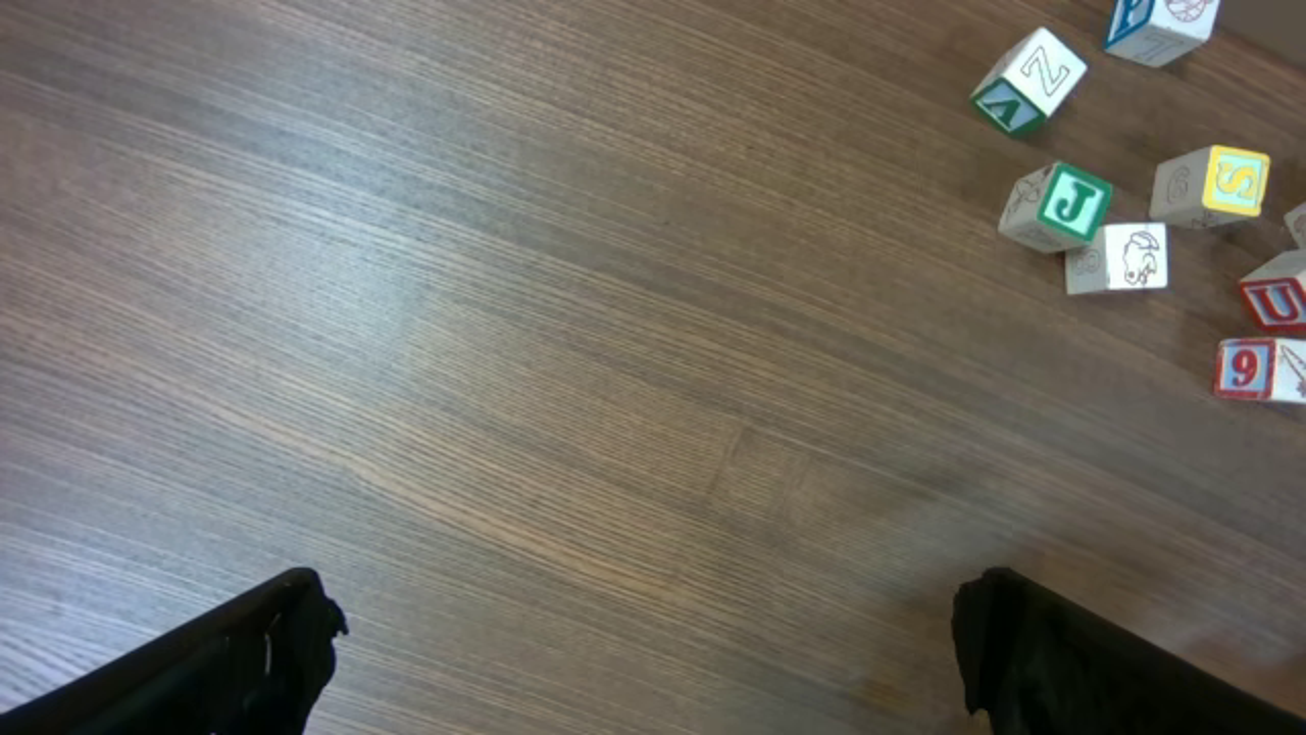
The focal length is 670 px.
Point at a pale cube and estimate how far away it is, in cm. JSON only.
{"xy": [1035, 74], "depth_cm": 30.5}
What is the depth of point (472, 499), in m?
0.315
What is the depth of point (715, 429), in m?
0.324
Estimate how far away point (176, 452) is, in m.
0.304
